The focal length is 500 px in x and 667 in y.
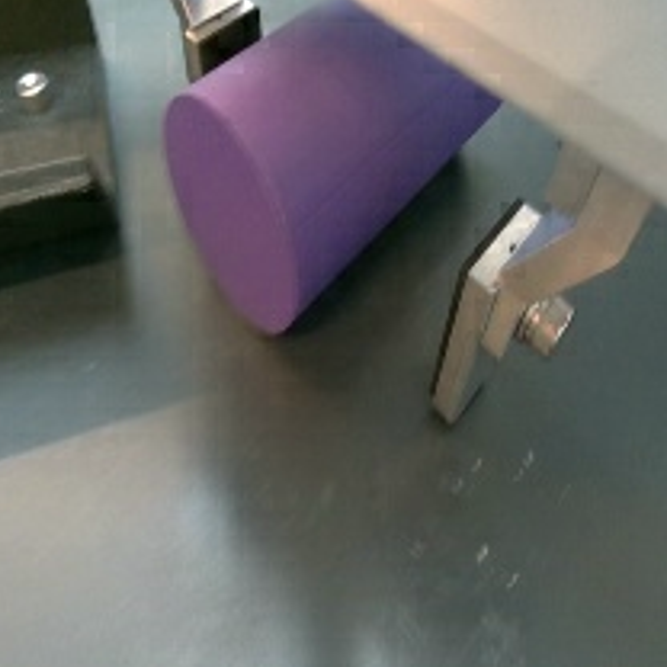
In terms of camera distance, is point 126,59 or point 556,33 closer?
point 556,33

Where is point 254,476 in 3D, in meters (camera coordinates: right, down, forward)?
(-0.019, 0.026, 0.120)

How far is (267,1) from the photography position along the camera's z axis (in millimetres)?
226

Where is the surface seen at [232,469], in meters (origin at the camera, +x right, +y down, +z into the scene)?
(-0.025, 0.025, 0.121)

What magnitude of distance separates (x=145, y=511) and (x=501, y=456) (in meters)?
0.088

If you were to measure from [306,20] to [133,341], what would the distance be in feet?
0.256

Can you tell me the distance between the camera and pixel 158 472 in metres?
0.119

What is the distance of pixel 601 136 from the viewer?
0.066 m

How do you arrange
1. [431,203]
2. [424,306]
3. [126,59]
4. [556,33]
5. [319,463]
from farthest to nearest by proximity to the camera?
[126,59]
[431,203]
[424,306]
[319,463]
[556,33]

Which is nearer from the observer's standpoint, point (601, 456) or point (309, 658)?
point (309, 658)

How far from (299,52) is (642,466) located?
0.114m

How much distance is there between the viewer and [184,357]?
0.135 m

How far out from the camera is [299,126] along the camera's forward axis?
10.8cm

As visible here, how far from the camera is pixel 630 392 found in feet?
0.456

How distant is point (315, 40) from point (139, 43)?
12.2 centimetres

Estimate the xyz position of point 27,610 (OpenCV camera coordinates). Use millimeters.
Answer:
(-66, 45, 102)

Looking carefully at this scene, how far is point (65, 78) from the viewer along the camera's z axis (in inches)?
7.06

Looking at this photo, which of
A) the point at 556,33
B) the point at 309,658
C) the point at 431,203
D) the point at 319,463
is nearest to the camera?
the point at 556,33

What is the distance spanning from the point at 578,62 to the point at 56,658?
0.397ft

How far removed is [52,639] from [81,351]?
0.057 metres

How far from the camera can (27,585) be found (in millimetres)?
105

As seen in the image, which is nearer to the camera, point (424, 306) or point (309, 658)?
point (309, 658)

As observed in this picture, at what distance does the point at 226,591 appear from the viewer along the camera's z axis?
4.23 inches
